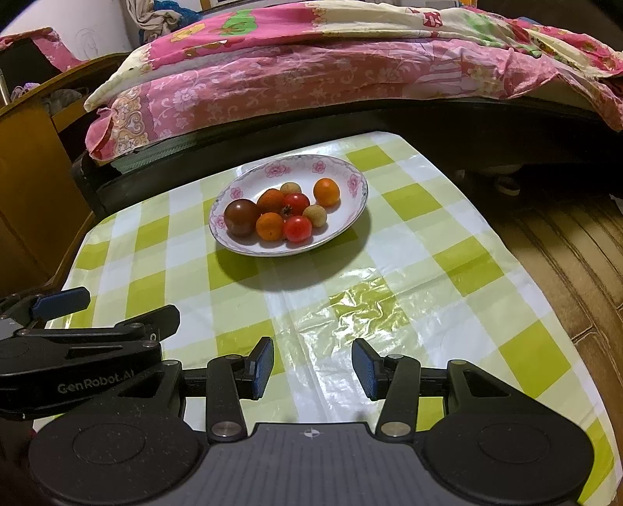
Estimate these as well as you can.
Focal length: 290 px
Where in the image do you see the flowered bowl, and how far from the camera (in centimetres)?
343,171, 34.0 centimetres
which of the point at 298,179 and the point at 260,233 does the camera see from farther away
I'd go with the point at 298,179.
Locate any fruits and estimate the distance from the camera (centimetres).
272,214, 29.5 centimetres
